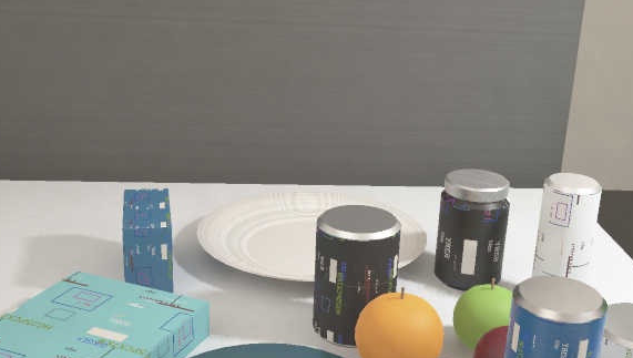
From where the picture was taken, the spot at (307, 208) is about 101.3 cm away.
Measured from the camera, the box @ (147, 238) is 78.9 cm away.
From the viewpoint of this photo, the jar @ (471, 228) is 81.3 cm away.
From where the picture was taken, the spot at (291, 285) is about 84.4 cm away.
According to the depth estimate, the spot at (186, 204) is 104.3 cm from the camera.
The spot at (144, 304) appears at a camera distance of 72.9 cm.
